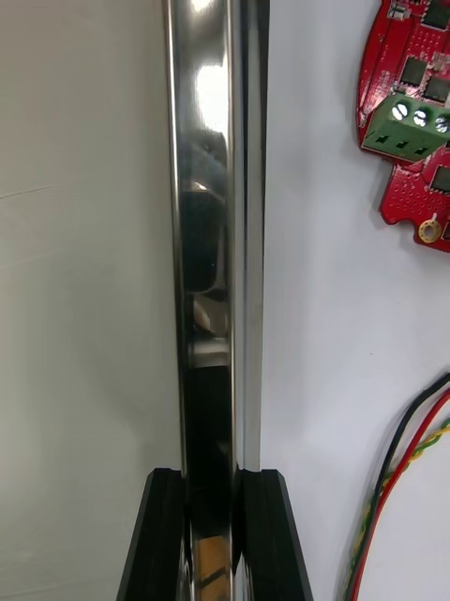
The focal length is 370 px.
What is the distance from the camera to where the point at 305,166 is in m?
0.124

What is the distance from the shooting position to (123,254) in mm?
129

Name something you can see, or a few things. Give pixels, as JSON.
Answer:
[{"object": "circuit board", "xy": [412, 114]}]
